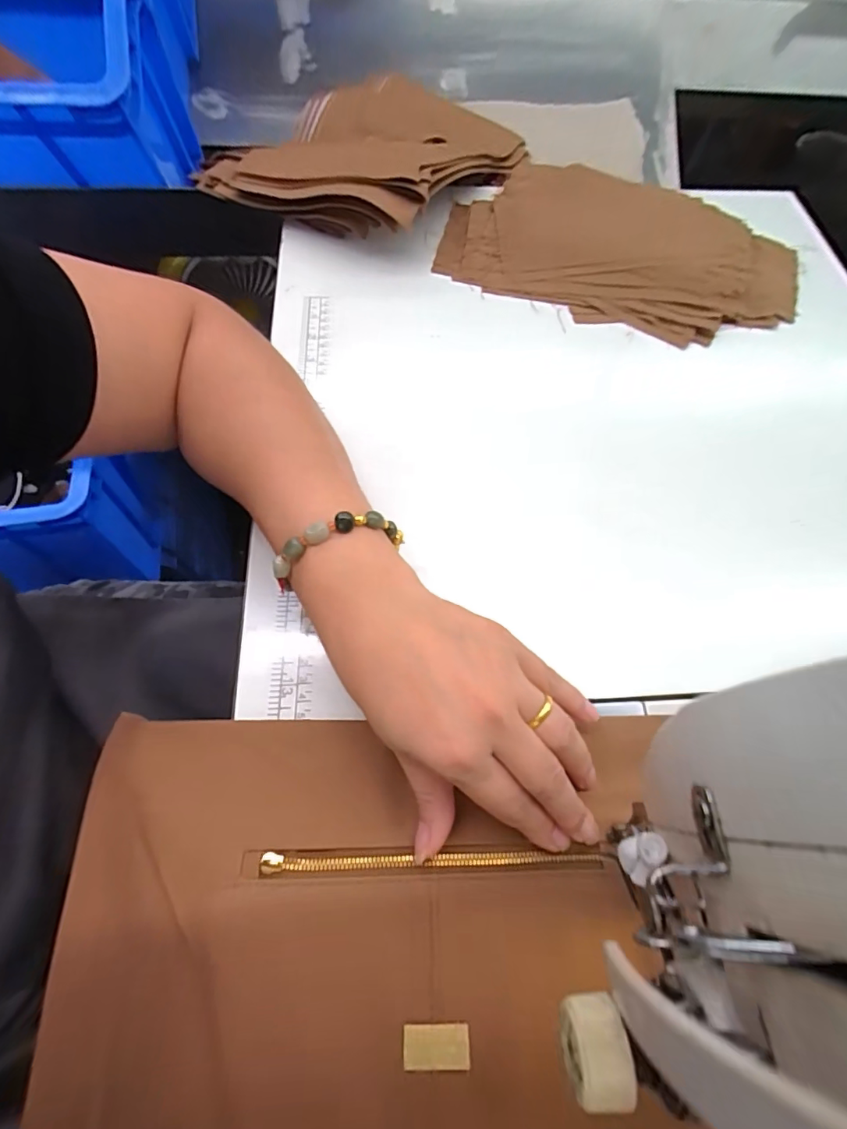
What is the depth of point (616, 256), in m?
0.429
